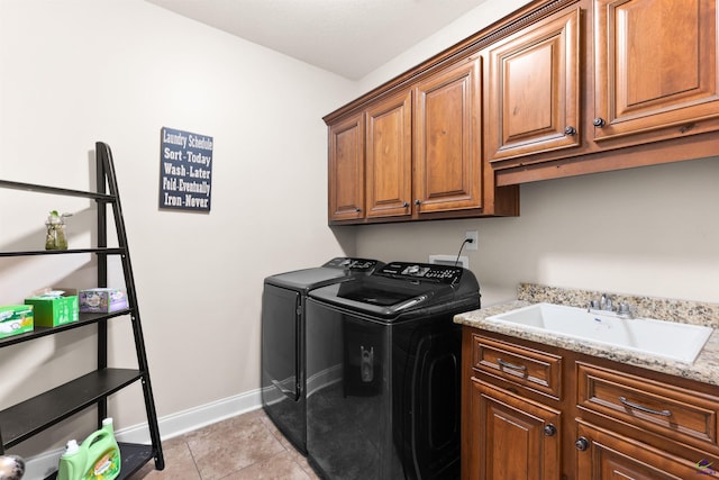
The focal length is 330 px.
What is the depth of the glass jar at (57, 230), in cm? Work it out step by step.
Edge pixels: (56, 210), (56, 250)
Real size ≈ 18.6 cm
Size in the image = 250 - 210 = 40 px
Depth = focal length × real size / size in the image = 330 × 18.6 / 40 = 153.5 cm
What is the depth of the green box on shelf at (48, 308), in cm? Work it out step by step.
Edge pixels: (24, 303), (79, 303)
Real size ≈ 23.9 cm
Size in the image = 79 - 24 = 55 px
Depth = focal length × real size / size in the image = 330 × 23.9 / 55 = 143.4 cm
